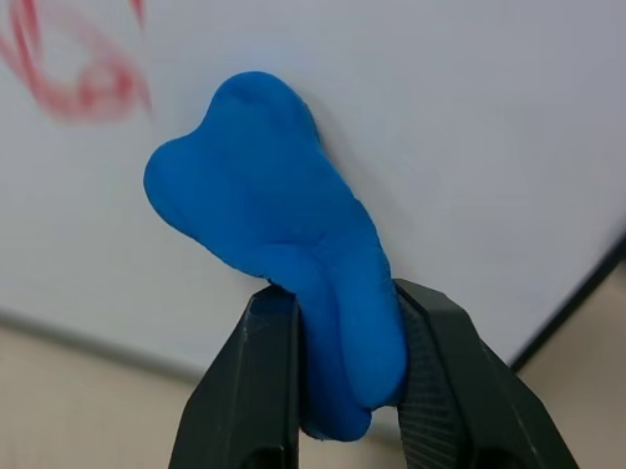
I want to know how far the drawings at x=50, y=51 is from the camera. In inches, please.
Roughly 4.6 inches from the viewpoint.
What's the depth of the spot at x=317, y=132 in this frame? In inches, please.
4.4 inches.
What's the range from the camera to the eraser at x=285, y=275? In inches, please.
About 3.5 inches from the camera.
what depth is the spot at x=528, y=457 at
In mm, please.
The camera is 62 millimetres from the spot at x=528, y=457.
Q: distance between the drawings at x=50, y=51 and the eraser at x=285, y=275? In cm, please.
8.3 centimetres
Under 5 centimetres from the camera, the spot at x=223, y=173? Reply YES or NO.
NO
